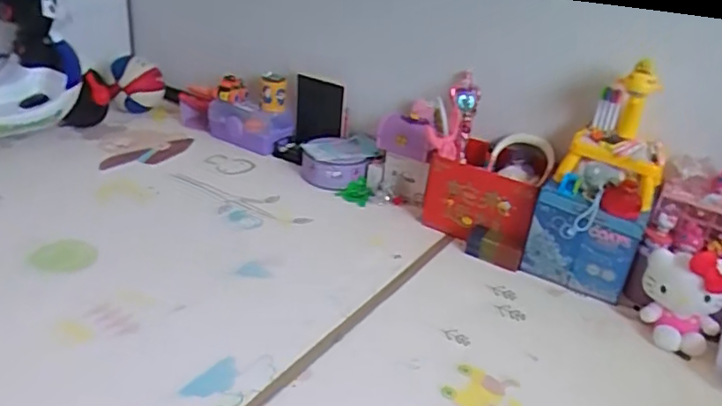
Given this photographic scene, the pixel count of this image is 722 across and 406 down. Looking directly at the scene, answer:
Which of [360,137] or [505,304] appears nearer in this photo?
[505,304]

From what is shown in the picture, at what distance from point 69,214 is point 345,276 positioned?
25.05 inches

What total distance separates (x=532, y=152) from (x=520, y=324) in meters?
0.50

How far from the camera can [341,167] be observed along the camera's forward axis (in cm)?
156.8

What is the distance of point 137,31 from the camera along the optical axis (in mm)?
2021

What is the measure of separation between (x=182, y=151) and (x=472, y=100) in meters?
0.86

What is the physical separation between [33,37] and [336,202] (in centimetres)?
96.3

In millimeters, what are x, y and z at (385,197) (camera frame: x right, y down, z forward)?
(68, -16, 1562)

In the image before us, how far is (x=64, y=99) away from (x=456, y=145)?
3.492 feet

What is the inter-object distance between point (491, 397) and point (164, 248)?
84.6 centimetres

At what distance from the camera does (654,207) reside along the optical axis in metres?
1.25

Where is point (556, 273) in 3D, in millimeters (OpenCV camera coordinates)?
(445, 159, 1284)

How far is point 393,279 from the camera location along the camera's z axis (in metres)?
1.29

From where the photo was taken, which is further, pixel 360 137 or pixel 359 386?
pixel 360 137

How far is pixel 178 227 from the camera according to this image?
138.2 cm

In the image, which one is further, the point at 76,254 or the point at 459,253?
the point at 459,253

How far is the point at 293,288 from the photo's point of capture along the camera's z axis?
3.846 ft

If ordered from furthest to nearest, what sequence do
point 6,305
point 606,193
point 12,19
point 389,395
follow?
point 12,19 > point 606,193 > point 6,305 > point 389,395

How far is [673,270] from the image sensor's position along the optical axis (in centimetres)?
112.7

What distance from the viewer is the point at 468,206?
1.42 m

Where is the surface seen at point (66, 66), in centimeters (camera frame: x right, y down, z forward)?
(-85.8, -39.7, 166.2)

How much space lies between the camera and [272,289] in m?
1.17

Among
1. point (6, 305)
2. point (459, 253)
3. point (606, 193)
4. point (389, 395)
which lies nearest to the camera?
point (389, 395)
